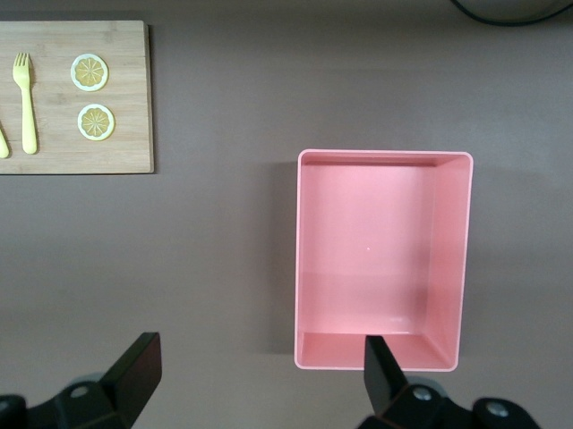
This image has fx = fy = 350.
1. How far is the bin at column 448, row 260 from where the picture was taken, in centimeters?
53.0 cm
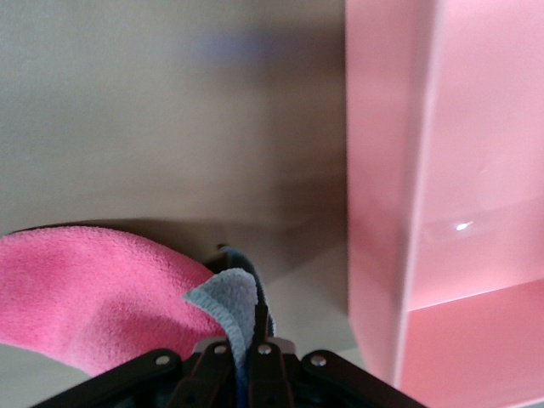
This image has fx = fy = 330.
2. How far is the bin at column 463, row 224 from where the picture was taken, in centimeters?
28.6 cm
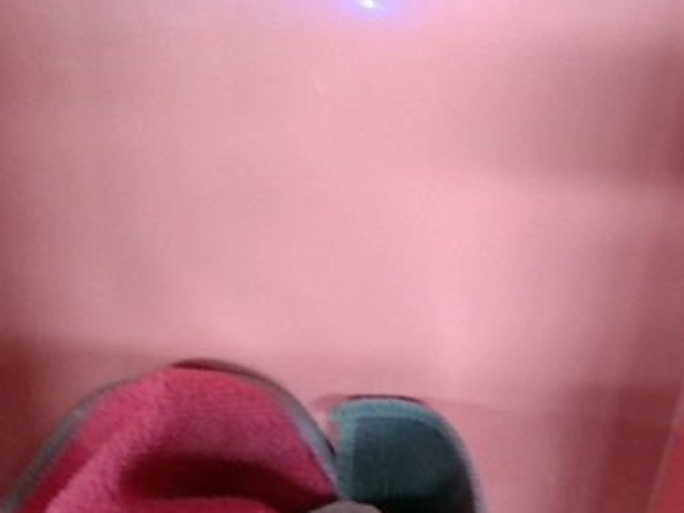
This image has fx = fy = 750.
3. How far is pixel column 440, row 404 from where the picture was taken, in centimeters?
22.5 cm
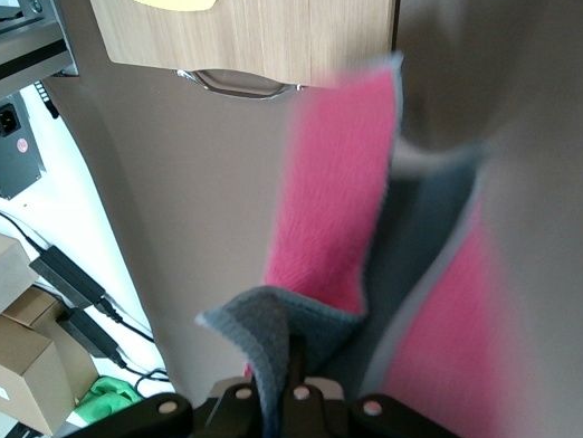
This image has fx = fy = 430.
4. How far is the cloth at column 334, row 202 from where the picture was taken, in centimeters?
20.0 cm
